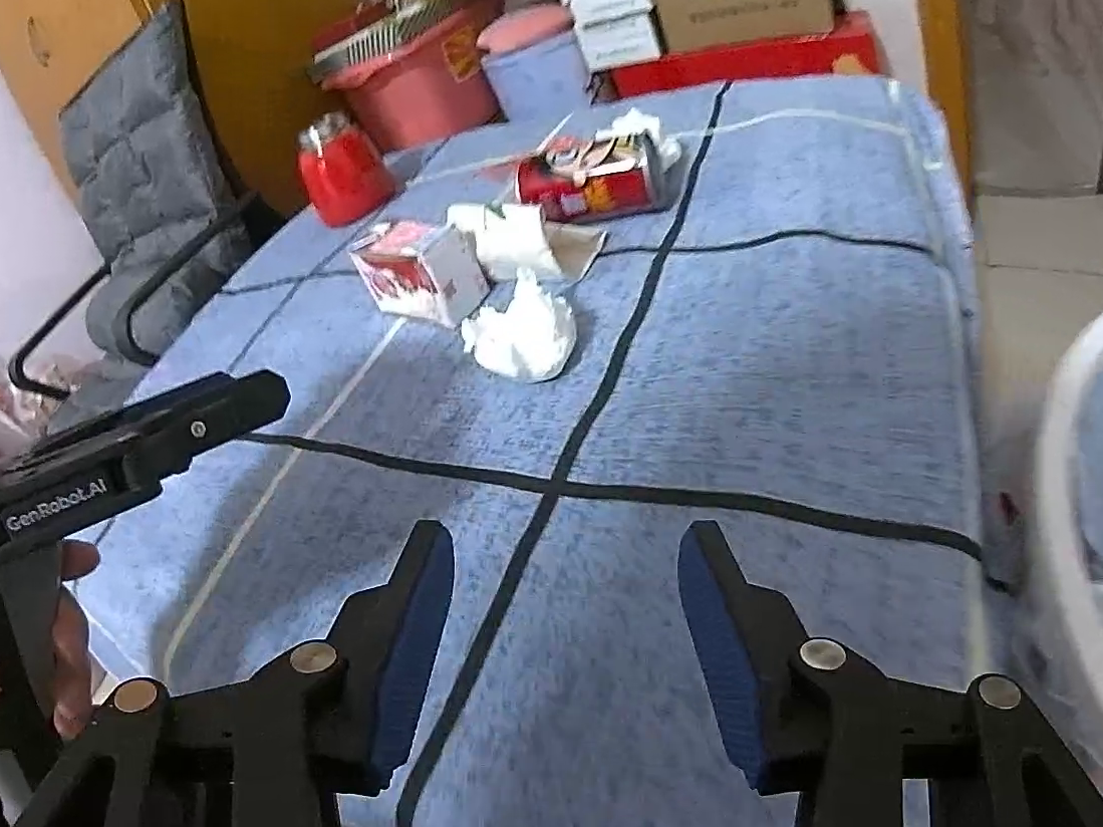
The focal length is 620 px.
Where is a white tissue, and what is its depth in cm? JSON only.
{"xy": [523, 342], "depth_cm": 27.6}
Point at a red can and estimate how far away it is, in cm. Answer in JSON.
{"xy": [606, 175], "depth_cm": 35.4}
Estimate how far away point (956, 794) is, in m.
0.054
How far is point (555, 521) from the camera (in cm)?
22.1
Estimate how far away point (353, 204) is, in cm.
56.3
